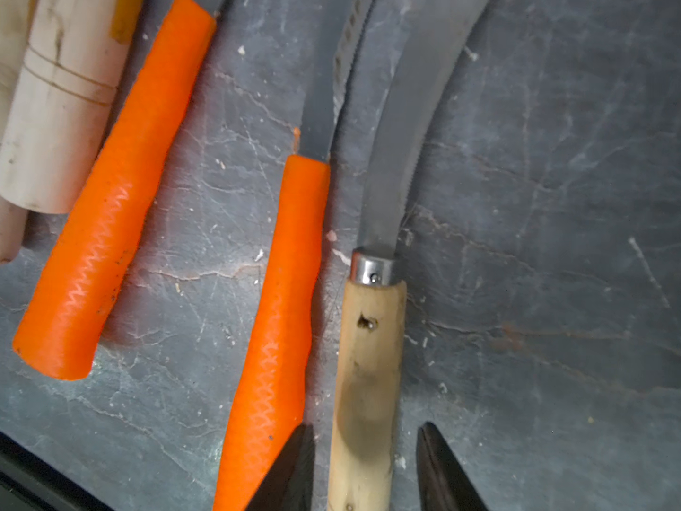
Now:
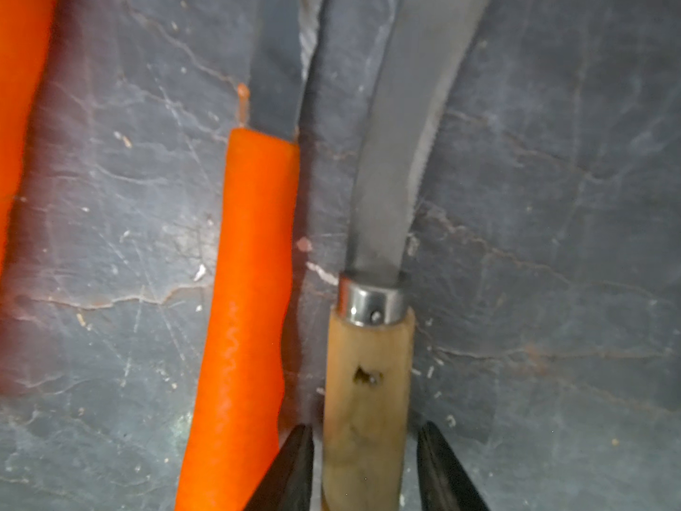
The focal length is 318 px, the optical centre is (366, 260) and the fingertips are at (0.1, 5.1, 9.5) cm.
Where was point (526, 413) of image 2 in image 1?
[507, 386]
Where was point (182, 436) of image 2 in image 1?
[234, 385]
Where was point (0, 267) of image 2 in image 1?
[136, 245]
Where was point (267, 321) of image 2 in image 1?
[302, 285]
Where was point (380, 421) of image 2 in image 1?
[376, 359]
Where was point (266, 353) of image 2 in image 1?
[300, 310]
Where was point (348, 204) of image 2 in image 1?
[361, 204]
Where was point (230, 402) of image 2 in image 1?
[272, 342]
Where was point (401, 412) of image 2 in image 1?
[393, 357]
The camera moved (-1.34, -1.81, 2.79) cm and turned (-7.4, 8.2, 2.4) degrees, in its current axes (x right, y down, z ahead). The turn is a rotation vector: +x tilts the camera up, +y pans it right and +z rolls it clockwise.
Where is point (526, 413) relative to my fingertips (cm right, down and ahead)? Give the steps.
Same point in image 1: (507, 386)
Lens distortion: small
With the camera's turn undone = (507, 386) rotated by (7.4, -8.2, -2.4) degrees = (455, 331)
Disparity in y = 331 - 413 = -82 px
Pixels from centre = 331 - 260 = 71 px
Depth = (focal length * move down - pixels from centre * move ahead) / disparity = (318 * (-1.81) - 71 * 2.79) / (-82) = (-575.58 - 198.09) / (-82) = -773.67 / (-82) = 9.4 cm
Right of the camera: about 4.8 cm
Down from the camera: about 4.3 cm
From the fingertips = (right, down, depth) - fingertips = (4.8, 4.3, 9.4) - (0.1, 5.1, 9.5) = (4.7, -0.8, -0.1) cm
Between the fingers? maybe
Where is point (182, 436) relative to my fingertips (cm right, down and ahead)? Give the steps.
Same point in image 1: (234, 385)
Lens distortion: small
With the camera's turn undone = (234, 385) rotated by (7.4, -8.2, -2.4) degrees = (189, 353)
Disparity in y = 353 - 436 = -83 px
Pixels from centre = 353 - 260 = 93 px
Depth = (focal length * move down - pixels from centre * move ahead) / disparity = (318 * (-1.81) - 93 * 2.79) / (-83) = (-575.58 - 259.47) / (-83) = -835.05 / (-83) = 10.1 cm
Right of the camera: about -5.8 cm
Down from the camera: about 5.2 cm
From the fingertips = (right, down, depth) - fingertips = (-5.8, 5.2, 10.1) - (0.1, 5.1, 9.5) = (-5.9, 0.1, 0.6) cm
Between the fingers? no
